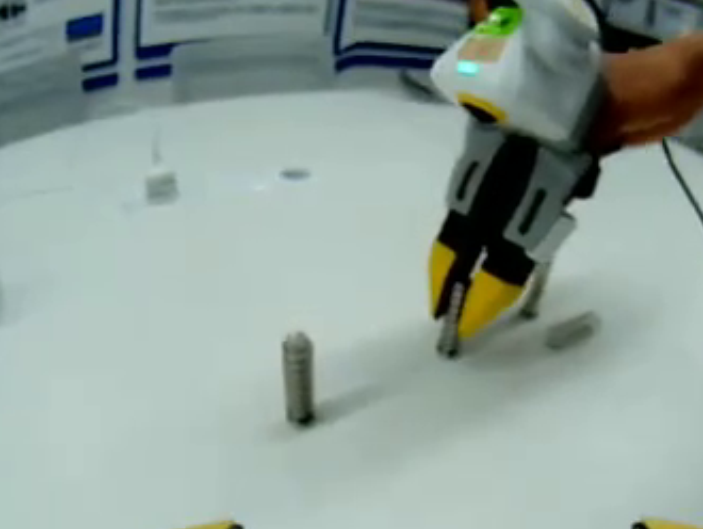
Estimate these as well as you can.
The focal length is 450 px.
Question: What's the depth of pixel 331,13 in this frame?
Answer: about 2083 millimetres

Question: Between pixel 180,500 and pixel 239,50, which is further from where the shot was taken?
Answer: pixel 239,50

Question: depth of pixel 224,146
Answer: about 673 millimetres

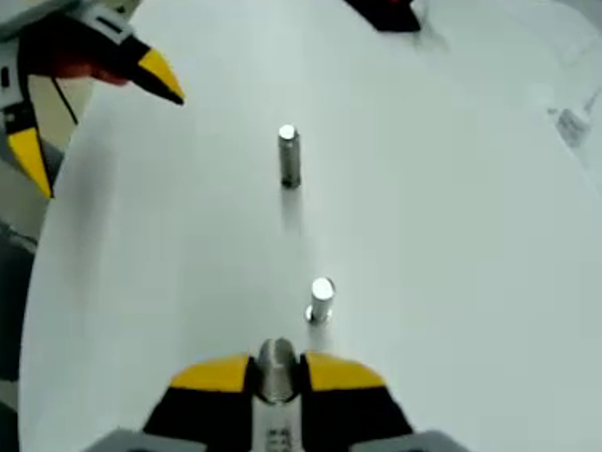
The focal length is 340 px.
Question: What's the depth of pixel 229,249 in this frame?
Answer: about 245 millimetres

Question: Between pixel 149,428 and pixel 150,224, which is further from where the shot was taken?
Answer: pixel 150,224

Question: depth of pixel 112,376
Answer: about 194 millimetres

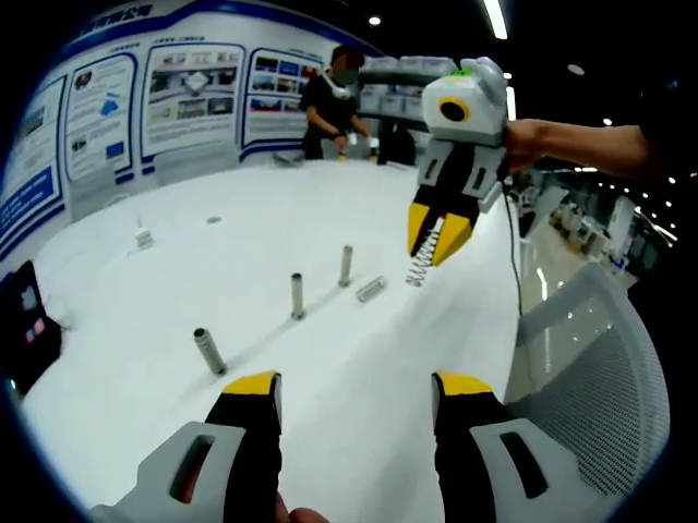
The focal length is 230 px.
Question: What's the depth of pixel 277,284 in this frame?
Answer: about 301 millimetres

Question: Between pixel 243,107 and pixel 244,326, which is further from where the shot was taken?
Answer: pixel 243,107

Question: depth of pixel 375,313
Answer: about 281 millimetres

